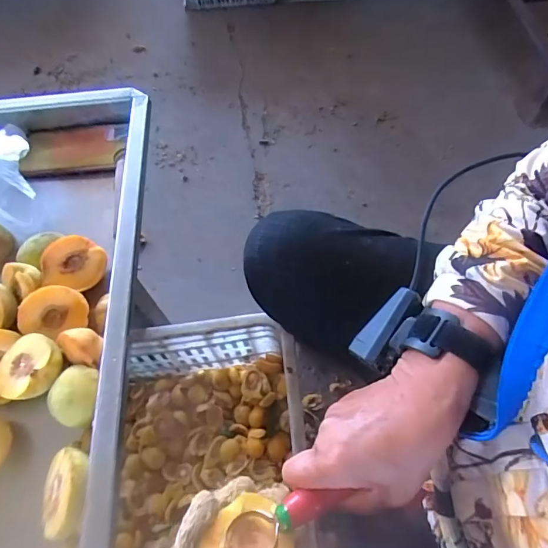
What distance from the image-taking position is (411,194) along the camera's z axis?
998mm

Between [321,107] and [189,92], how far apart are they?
40.1 centimetres

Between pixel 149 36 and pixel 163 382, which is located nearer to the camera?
pixel 163 382

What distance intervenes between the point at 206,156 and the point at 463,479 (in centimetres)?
99.6

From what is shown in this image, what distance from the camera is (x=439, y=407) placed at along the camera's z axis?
261 mm

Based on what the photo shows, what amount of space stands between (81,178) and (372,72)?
2.992ft

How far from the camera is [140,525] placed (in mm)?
635

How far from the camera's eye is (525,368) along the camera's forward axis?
209 mm

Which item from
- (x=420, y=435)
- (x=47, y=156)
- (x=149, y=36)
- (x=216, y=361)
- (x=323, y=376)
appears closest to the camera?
(x=420, y=435)

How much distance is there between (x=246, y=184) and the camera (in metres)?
1.070

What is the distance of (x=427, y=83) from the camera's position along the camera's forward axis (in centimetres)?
115.6

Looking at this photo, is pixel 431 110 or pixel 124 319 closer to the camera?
pixel 124 319

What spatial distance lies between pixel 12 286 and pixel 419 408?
414 millimetres

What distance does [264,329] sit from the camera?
0.606 metres

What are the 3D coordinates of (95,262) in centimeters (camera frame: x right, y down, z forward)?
(-19.4, -1.5, 46.5)

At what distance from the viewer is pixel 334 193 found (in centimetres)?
100.9

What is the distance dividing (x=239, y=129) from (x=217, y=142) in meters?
0.077

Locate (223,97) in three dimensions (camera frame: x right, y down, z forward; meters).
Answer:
(-0.149, -0.534, 1.219)

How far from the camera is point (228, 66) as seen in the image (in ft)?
4.271

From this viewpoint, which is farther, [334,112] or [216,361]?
[334,112]

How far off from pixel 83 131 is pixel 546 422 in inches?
24.81

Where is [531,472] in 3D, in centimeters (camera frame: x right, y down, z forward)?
(14.7, 11.2, 23.9)

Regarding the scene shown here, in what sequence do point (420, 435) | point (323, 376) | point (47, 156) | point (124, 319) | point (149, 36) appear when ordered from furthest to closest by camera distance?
point (149, 36)
point (323, 376)
point (47, 156)
point (124, 319)
point (420, 435)
